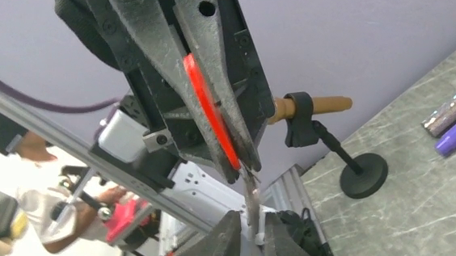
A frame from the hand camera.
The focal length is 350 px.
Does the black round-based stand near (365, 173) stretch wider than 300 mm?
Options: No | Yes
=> No
